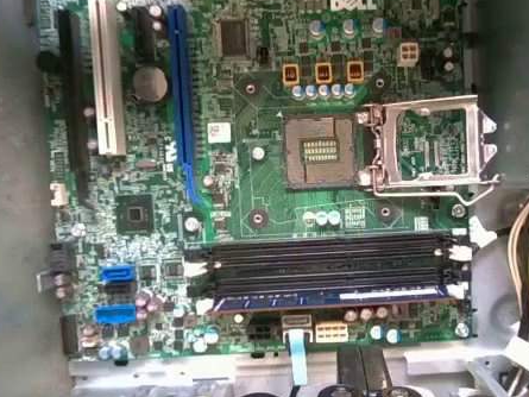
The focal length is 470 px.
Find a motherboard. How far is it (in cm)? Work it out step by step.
Location: (226, 81)
Endpoints: (50, 150), (479, 137)
Span in pixels = √((479 − 50)² + (150 − 137)²) = 429 px
Real span ≈ 24.3 cm
Distance = focal length × real span / span in pixels = 470 × 24.3 / 429 = 26.6 cm
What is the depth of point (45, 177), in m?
0.270
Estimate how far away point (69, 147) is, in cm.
26.2
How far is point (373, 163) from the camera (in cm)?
27.0
